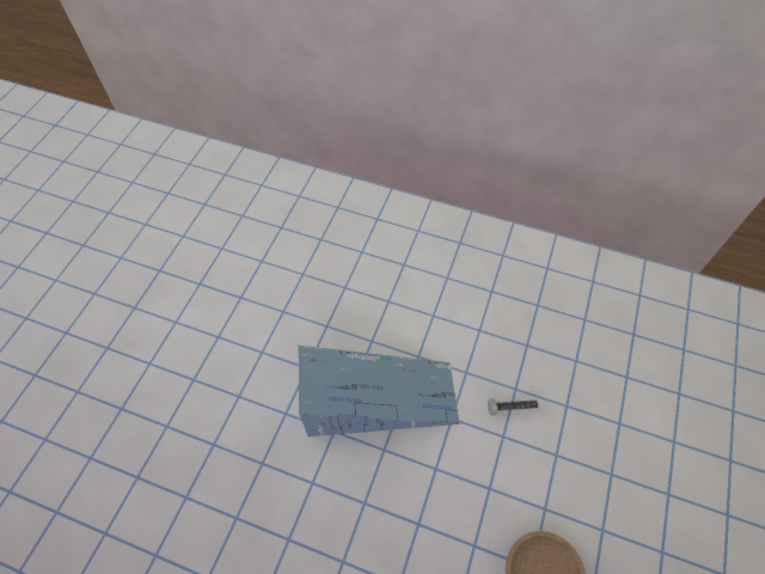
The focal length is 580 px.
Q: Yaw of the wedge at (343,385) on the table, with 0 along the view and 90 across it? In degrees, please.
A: Roughly 85 degrees
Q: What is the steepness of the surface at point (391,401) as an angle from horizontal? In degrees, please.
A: Roughly 24 degrees
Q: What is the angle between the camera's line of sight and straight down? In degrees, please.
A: Roughly 32 degrees
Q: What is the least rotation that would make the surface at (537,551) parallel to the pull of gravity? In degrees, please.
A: Roughly 90 degrees
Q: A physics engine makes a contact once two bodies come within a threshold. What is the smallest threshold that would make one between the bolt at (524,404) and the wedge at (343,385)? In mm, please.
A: Roughly 28 mm
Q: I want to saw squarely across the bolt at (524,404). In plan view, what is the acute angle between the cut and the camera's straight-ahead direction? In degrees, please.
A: Roughly 4 degrees
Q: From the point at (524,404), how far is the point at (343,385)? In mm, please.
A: Roughly 165 mm
